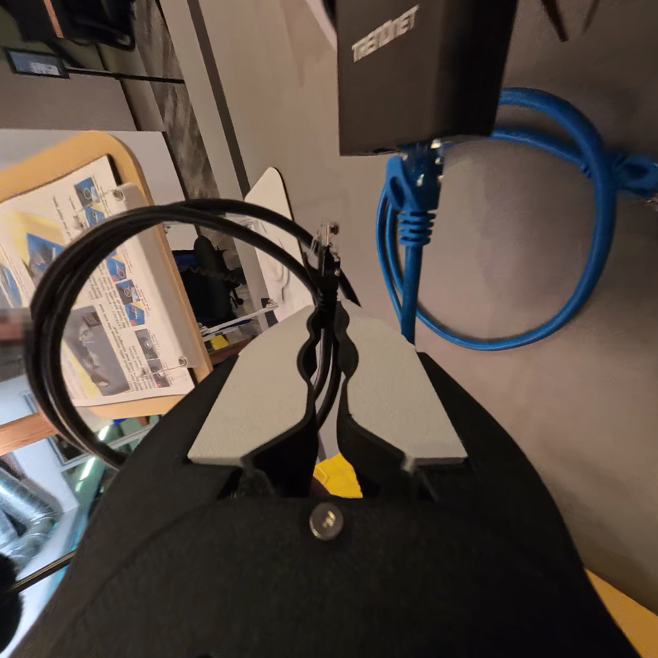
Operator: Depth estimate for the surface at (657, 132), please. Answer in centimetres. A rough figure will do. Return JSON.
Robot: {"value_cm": 10}
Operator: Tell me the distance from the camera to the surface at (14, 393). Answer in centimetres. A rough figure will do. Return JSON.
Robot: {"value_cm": 292}
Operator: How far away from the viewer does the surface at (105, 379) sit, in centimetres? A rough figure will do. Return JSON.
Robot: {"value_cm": 39}
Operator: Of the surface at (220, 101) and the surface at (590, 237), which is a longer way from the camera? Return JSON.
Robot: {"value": "surface at (220, 101)"}
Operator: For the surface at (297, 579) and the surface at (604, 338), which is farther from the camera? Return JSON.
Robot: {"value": "surface at (604, 338)"}
